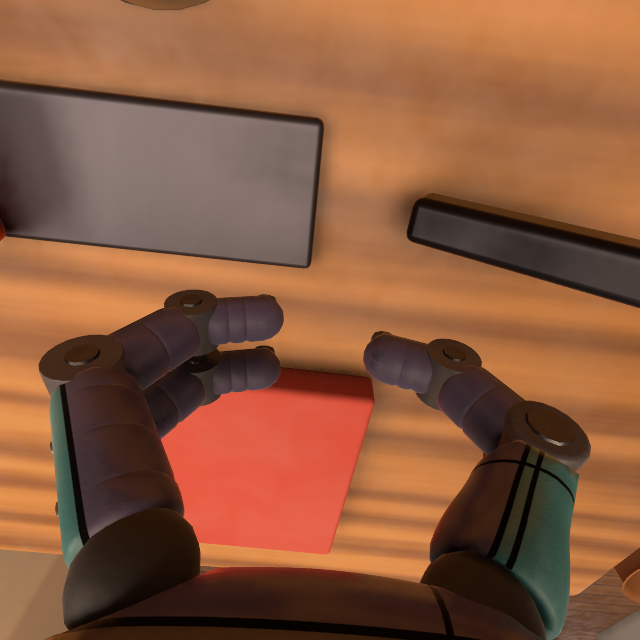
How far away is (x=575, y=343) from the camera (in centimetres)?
18.3

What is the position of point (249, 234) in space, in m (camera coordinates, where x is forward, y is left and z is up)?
(0.148, 0.030, 0.037)

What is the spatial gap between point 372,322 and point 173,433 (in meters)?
0.131

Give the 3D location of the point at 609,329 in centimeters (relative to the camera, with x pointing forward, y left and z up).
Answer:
(17.8, -14.9, -0.5)

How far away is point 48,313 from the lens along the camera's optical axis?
0.184 metres

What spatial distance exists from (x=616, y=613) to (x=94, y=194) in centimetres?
353.7

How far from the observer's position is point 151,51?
0.121 meters

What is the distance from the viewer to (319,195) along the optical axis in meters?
0.146

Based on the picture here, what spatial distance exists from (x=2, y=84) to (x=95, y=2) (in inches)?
1.73

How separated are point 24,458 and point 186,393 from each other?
0.279 m

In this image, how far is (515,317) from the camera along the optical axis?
176mm

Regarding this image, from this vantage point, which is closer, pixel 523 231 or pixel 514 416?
pixel 514 416

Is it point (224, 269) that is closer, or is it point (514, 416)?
point (514, 416)

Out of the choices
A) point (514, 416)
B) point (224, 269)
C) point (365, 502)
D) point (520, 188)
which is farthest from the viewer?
point (365, 502)

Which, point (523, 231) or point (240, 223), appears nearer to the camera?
point (523, 231)

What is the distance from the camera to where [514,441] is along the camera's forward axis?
59 mm

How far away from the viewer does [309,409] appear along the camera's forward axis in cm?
18.6

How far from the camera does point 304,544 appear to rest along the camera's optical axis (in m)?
0.271

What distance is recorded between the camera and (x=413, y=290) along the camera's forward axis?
0.169 metres

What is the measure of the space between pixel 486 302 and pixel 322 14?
13.6 centimetres

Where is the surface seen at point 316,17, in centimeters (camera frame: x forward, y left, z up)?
(11.4, 0.1, 10.0)

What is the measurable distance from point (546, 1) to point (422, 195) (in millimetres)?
67

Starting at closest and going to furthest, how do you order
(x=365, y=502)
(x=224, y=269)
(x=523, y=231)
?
(x=523, y=231) < (x=224, y=269) < (x=365, y=502)
